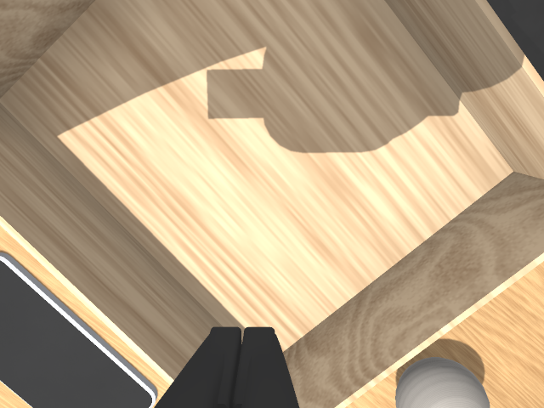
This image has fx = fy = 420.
How far is pixel (331, 81) from my fingertips? Answer in cm. No need to be exact. -> ~18 cm
Would moving the gripper 40 cm in its pointing direction leave it still before the bin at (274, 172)? (yes/no) -> no
What direction, left or right, puts the gripper in line with the ball? -> right
Forward gap along the approach axis between gripper tips and the ball? Answer in cm. No need to be exact. -> ~12 cm
If the gripper moves 7 cm in the direction it points, is it still short of the phone, or not? (yes/no) -> yes
